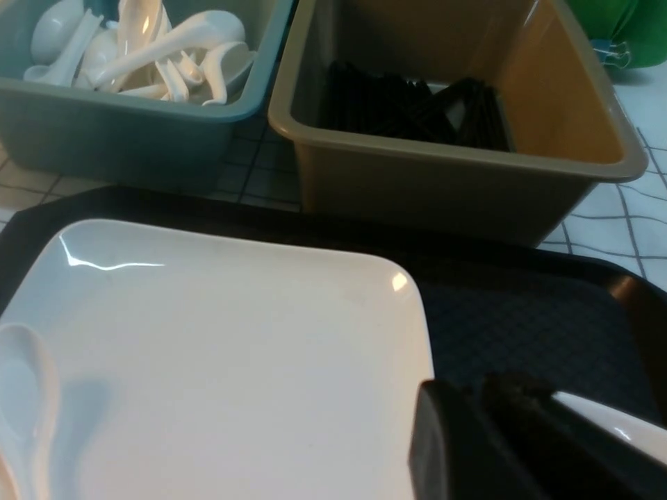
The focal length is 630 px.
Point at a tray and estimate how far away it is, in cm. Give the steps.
Location: (208, 330)
Edge pixels: (54, 358), (431, 362)
Span in the image = √((431 − 54)² + (362 − 358)²) = 377 px
True span ≈ 21.4 cm
Depth = focal length × true span ÷ span in the image = 630 × 21.4 ÷ 377 = 35.8 cm
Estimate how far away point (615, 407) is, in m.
0.360
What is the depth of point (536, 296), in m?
0.420
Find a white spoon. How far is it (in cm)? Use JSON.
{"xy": [16, 372], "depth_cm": 34.7}
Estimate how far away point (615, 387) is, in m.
0.370
